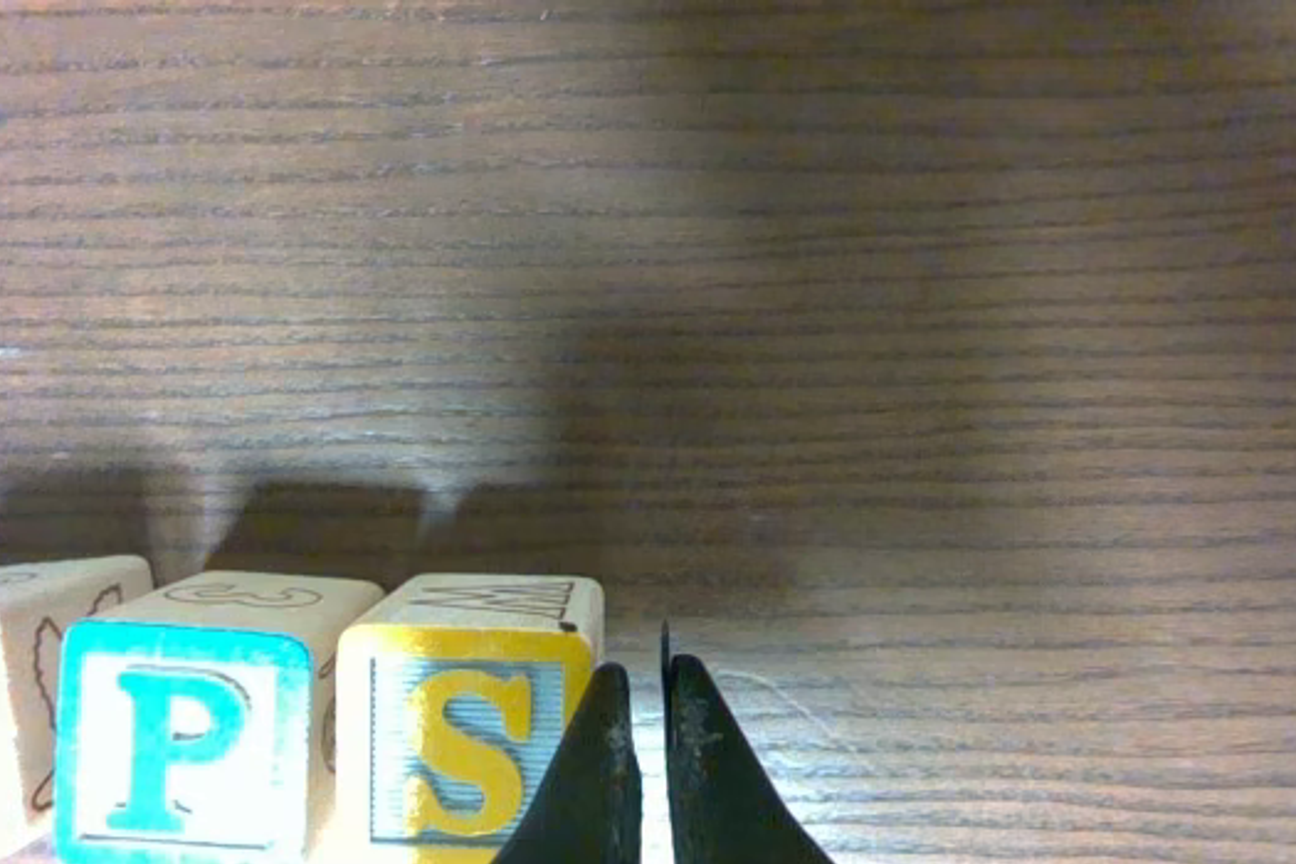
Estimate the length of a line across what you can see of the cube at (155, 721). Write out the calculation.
True size ≈ 3.1 cm
Edges: (60, 714), (330, 735)
Apparent size = √((330 - 60)² + (735 - 714)²) = 271 px
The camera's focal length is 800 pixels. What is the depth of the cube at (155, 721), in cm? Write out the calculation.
Depth = focal length · true size / apparent size = 800 · 3.1 / 271 = 9.2 cm
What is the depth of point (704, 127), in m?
0.119
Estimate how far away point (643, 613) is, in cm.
12.1
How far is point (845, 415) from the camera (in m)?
0.120
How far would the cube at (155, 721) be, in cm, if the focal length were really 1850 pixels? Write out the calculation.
Depth = focal length · true size / apparent size = 1850 · 3.1 / 271 = 21.2 cm
